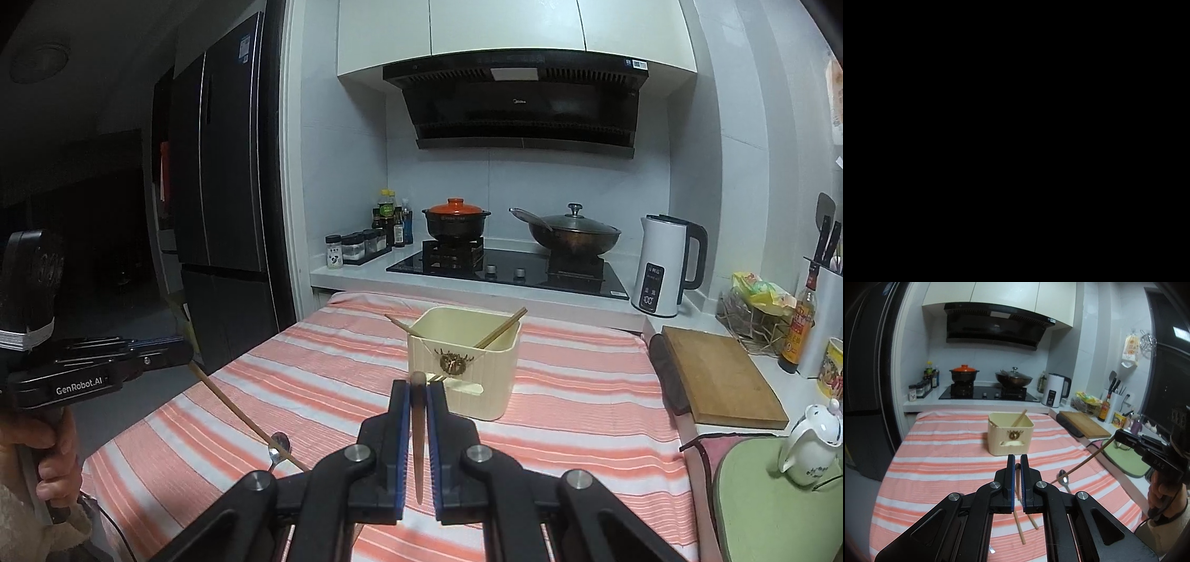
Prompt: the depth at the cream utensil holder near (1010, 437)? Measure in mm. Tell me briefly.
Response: Maybe 465 millimeters.

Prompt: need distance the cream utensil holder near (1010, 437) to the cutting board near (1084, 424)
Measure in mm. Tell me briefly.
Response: Approximately 491 millimeters.

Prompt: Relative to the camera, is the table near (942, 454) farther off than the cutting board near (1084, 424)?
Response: No

